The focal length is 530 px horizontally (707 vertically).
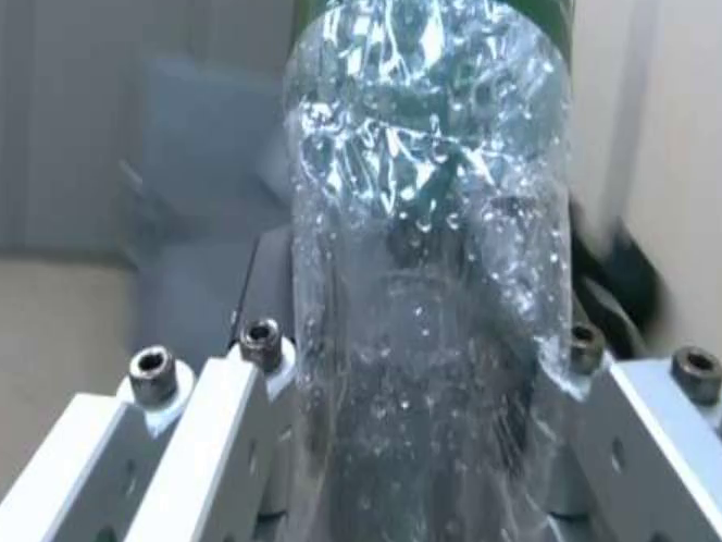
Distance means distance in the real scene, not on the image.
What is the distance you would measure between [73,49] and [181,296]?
102.1 cm

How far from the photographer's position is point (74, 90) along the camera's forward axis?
4.929ft

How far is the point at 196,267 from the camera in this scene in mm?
883

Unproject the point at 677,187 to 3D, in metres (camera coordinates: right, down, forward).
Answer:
(0.535, -0.106, 0.902)

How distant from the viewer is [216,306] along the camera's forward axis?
75.0 cm

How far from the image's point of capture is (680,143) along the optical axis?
2.955 feet

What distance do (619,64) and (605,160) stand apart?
0.454 feet

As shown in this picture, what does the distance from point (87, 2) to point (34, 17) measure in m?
0.140

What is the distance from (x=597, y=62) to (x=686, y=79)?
202 millimetres

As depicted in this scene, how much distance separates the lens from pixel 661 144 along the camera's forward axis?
0.932m

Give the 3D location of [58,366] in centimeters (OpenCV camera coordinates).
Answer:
(-71.0, 16.7, 124.0)

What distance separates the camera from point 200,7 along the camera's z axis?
1.590 m

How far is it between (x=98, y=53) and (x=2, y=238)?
0.499 meters

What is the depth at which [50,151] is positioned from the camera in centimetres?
152.6

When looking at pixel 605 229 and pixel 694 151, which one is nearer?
pixel 694 151

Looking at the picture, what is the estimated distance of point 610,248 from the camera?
100.0 centimetres

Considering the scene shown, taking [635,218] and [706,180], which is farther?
[635,218]

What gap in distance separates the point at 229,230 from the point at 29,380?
51.3 cm

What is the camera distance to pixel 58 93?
1.486 meters

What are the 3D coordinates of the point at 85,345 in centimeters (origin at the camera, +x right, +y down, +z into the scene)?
(-70.2, 14.2, 134.7)
